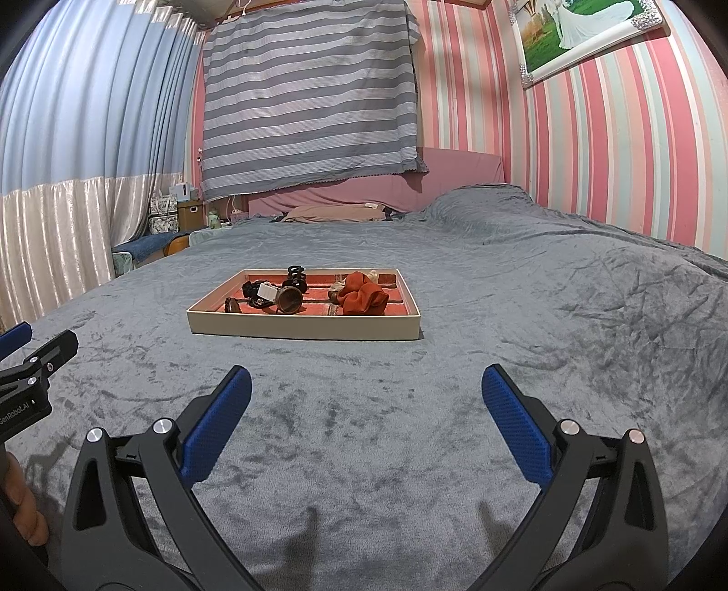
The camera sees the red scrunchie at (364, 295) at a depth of 379 millimetres.
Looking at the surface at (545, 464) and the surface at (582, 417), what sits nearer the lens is the surface at (545, 464).
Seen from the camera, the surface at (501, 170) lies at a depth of 1888 millimetres.
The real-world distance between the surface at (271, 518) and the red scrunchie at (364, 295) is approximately 292 millimetres.
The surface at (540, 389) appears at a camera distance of 243 millimetres.
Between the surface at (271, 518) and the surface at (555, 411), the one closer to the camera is the surface at (271, 518).
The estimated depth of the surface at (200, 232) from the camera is 1876 millimetres.
